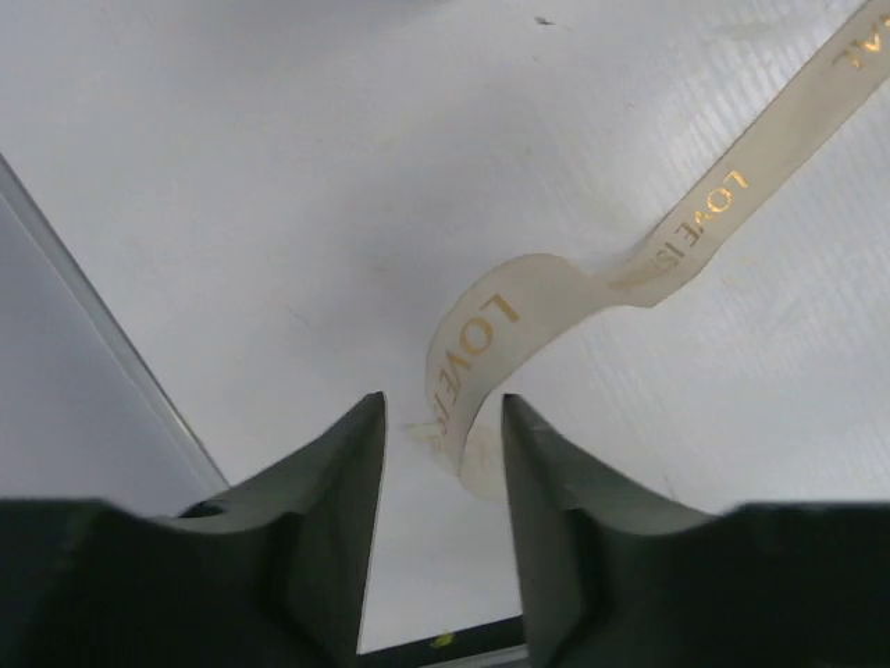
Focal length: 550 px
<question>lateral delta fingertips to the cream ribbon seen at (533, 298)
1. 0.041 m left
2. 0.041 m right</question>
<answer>2</answer>
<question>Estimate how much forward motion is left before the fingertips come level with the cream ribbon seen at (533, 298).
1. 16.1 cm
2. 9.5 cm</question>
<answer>2</answer>
